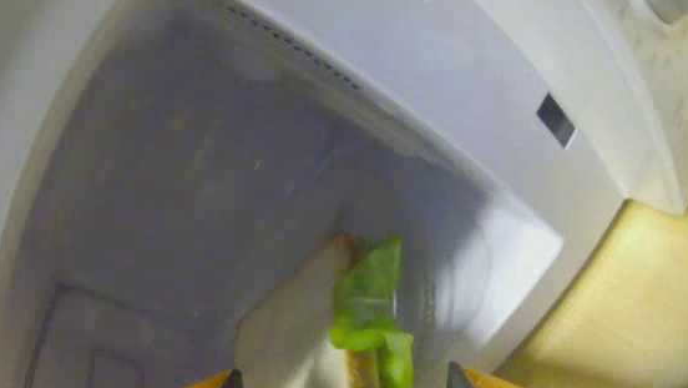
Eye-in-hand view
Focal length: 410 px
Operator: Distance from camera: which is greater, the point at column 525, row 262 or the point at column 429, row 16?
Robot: the point at column 525, row 262
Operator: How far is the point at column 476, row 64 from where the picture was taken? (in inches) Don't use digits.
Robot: four inches
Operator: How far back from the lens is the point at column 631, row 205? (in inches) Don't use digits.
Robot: seven inches
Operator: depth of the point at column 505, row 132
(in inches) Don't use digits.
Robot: five inches
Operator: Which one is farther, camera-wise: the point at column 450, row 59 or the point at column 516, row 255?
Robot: the point at column 516, row 255
